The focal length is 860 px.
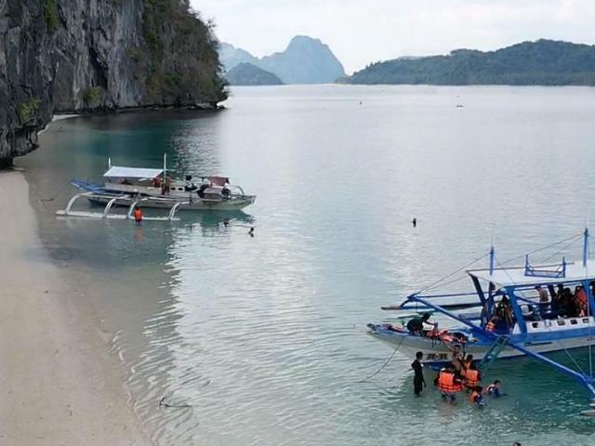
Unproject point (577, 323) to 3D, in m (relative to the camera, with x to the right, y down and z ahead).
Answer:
(8.13, 2.93, 24.28)

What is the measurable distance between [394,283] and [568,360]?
32.0 ft

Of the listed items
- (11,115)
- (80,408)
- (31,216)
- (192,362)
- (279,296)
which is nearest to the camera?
(80,408)

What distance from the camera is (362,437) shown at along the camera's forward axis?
19.8 m

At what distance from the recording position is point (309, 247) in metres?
40.4

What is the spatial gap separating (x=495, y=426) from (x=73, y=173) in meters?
47.0

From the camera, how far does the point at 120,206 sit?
4897 cm

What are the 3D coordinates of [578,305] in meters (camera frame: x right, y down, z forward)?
(8.38, 2.46, 24.96)

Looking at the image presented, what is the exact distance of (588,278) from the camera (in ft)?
78.4

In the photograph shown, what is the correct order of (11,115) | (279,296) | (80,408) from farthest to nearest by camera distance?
(11,115) > (279,296) > (80,408)

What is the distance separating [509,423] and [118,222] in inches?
1160

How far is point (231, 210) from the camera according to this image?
163 feet

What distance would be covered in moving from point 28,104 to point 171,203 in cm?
1919

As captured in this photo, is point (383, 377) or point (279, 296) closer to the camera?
point (383, 377)

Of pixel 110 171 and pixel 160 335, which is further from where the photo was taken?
pixel 110 171

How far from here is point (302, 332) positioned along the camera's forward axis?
2746 cm

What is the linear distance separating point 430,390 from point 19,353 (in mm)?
11100

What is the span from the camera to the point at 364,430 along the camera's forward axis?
20.1 meters

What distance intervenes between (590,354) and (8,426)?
1512 centimetres

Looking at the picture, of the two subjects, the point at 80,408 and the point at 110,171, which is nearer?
the point at 80,408

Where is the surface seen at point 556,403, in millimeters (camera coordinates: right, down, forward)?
(6680, 4675, 21660)

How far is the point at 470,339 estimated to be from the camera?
24.2 m

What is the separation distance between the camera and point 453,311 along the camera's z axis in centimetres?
2811
